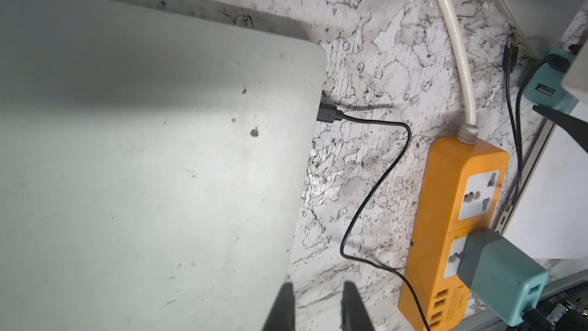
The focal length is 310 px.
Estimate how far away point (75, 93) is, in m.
0.117
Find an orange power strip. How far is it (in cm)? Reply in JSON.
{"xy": [463, 177], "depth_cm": 20.4}
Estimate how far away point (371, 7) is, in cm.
17.1
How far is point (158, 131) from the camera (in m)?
0.132
